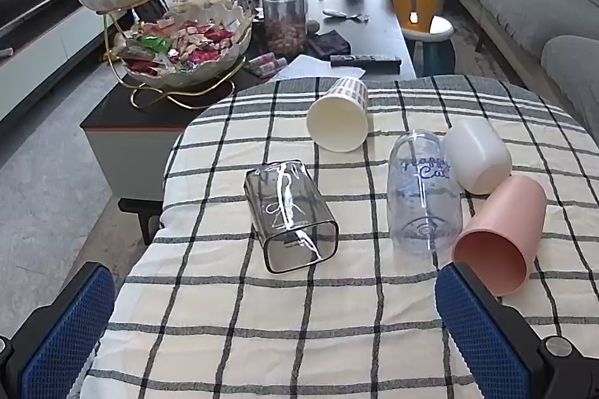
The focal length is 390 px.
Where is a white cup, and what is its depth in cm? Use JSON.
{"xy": [337, 117], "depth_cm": 45.3}
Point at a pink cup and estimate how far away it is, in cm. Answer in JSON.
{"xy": [509, 234], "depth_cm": 26.4}
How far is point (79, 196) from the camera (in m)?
1.223
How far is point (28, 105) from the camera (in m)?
1.545
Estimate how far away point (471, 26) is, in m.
2.006
